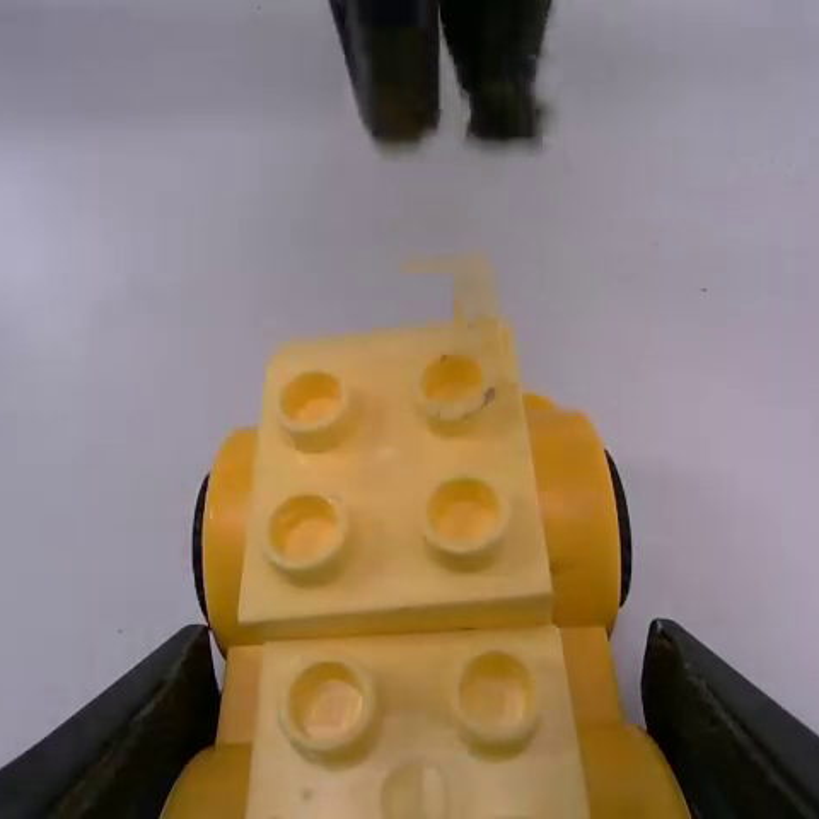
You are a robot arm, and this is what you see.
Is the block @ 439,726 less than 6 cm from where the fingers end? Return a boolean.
true
